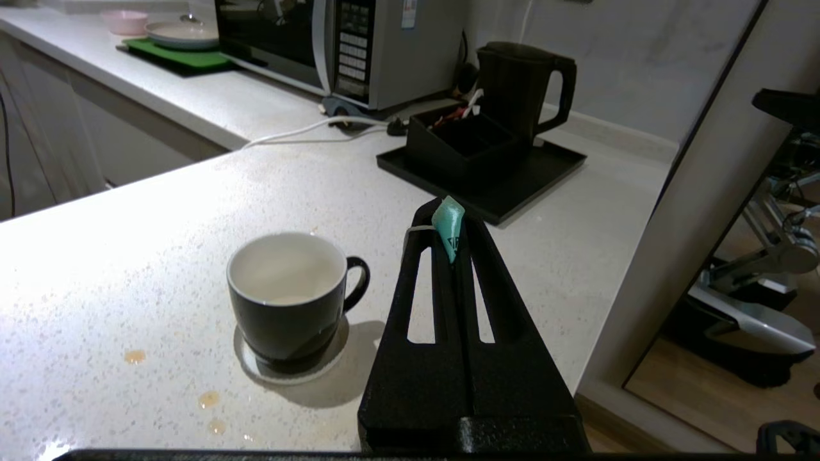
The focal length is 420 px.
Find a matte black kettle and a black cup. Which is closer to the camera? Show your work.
Matte black kettle: at (516, 64), depth ≈ 69.8 cm
Black cup: at (289, 267), depth ≈ 36.1 cm
Compare the depths: 36.1 < 69.8
Answer: black cup
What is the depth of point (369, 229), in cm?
55.4
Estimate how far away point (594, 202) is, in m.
0.70
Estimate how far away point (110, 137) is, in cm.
113.4
